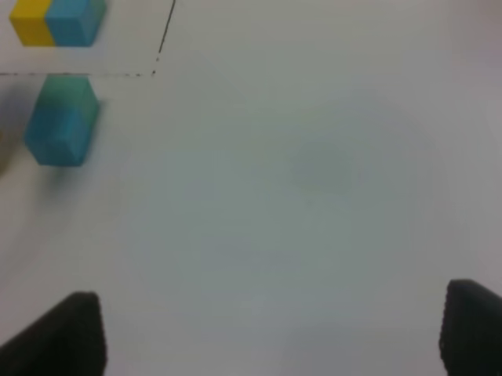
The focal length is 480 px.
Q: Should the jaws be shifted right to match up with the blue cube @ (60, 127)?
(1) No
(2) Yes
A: (1) No
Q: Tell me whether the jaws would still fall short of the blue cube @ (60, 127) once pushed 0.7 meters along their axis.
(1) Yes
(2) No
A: (2) No
